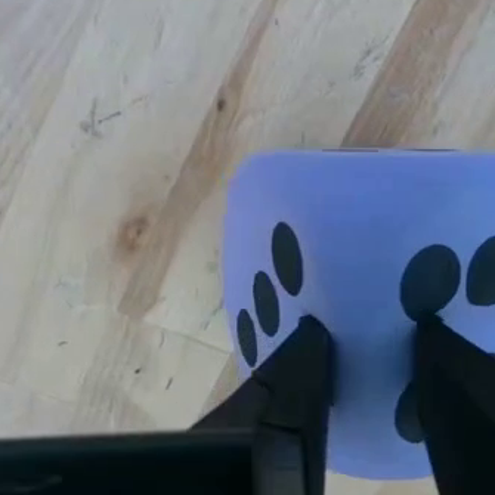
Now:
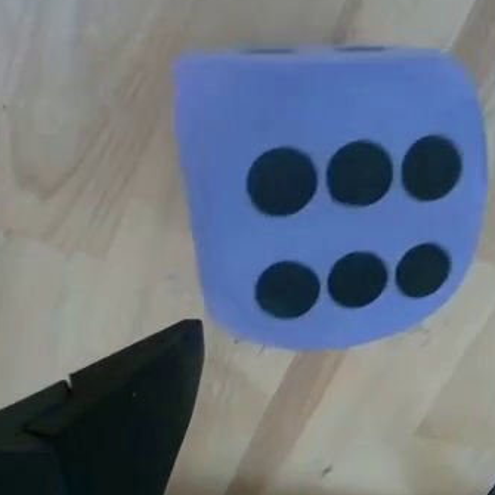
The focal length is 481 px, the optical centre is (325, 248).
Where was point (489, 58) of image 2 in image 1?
[435, 64]
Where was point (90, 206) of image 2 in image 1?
out of view
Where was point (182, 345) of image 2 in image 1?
on the gripper
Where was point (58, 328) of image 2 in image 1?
out of view
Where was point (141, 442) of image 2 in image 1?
on the gripper
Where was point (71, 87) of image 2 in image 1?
out of view
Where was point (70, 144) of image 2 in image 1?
out of view
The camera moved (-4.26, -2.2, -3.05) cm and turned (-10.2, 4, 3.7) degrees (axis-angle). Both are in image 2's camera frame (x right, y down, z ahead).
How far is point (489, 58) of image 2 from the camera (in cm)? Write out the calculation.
Same point in image 1: (435, 64)
Lens distortion: small
With the camera's turn undone = (435, 64) rotated by (10.2, -4, -3.7) degrees = (393, -46)
Disparity in y = -46 − 58 = -104 px
Pixels from centre = -46 − 248 = -294 px
Depth = (focal length × move down − pixels from centre × move ahead) / disparity = (481 × (-2.2) − (-294) × (-3.05)) / (-104) = (-1058.2 − 896.7) / (-104) = -1954.9 / (-104) = 18.8 cm
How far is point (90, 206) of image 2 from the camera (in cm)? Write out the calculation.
Same point in image 1: out of view, so can't triangulate
Depth ≈ 17.2 cm
